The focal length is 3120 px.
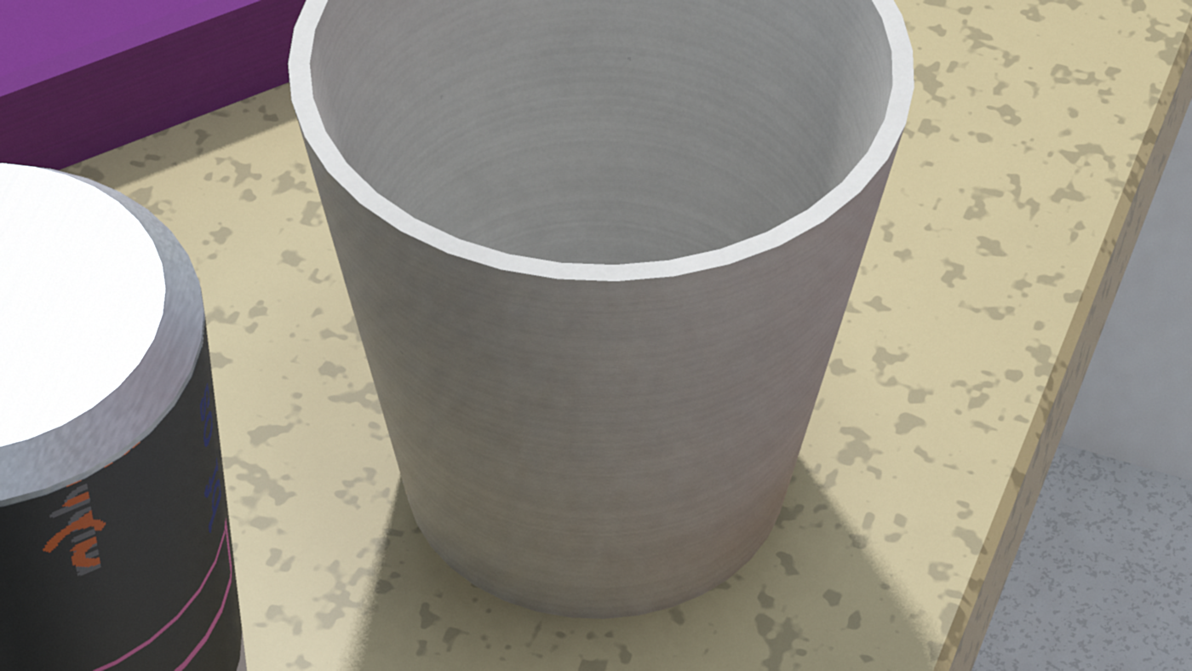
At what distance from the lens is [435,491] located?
18.82 inches

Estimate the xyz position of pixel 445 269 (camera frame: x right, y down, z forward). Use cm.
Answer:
(-2.0, -0.9, 42.2)

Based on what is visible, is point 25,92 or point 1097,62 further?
point 1097,62

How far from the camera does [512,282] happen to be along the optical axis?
0.418 metres

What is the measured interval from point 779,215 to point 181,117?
0.419 feet

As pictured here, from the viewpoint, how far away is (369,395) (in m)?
0.521

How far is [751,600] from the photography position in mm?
492

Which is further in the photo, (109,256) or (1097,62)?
(1097,62)

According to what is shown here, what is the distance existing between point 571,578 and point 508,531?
0.014 m

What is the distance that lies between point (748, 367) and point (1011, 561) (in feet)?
0.348

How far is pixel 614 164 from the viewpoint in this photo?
0.506 metres

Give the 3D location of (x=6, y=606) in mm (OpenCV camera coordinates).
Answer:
(-66, 30, 348)

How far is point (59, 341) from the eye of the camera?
1.134 ft

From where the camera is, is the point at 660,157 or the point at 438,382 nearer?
the point at 438,382

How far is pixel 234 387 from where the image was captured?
1.713 feet

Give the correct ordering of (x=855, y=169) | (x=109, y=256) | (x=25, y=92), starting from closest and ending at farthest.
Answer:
(x=109, y=256), (x=855, y=169), (x=25, y=92)

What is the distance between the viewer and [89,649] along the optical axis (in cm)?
35.8

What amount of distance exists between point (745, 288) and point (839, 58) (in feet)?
0.189

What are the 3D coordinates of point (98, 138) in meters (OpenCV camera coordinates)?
(-0.089, -0.035, 0.557)

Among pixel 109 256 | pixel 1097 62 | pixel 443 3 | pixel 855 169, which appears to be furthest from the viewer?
pixel 1097 62

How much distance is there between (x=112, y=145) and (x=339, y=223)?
0.132 m

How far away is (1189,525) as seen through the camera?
1.566 meters
